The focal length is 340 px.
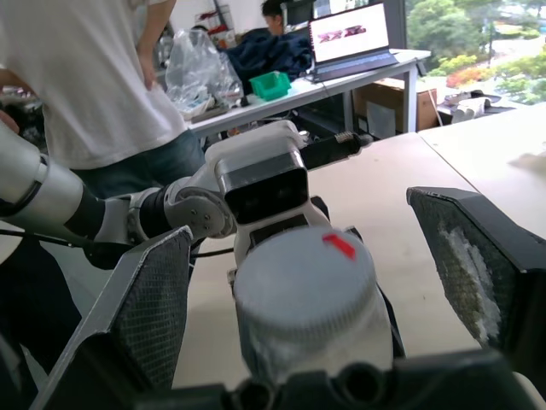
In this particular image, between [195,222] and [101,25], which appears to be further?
[101,25]

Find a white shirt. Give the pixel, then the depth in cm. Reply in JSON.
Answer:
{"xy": [82, 77], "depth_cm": 95.9}

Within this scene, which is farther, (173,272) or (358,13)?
(358,13)

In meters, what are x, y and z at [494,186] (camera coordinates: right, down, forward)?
(0.294, -0.023, 0.437)

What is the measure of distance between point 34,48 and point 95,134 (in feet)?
0.88

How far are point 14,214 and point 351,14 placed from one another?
1.70m

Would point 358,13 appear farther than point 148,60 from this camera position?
Yes

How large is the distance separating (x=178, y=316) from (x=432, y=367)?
0.202 feet

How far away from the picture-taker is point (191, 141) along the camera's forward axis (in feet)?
3.86

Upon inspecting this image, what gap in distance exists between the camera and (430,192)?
90mm

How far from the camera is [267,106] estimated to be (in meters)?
1.42

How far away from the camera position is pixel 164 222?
31.3 centimetres

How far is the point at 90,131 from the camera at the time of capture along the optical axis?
1017 mm

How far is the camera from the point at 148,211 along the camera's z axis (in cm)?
31.6

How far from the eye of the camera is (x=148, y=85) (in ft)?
3.54

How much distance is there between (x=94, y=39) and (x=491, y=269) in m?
1.13

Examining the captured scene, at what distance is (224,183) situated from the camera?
168mm

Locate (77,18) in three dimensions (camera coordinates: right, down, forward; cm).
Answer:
(-52.8, -50.8, 90.9)
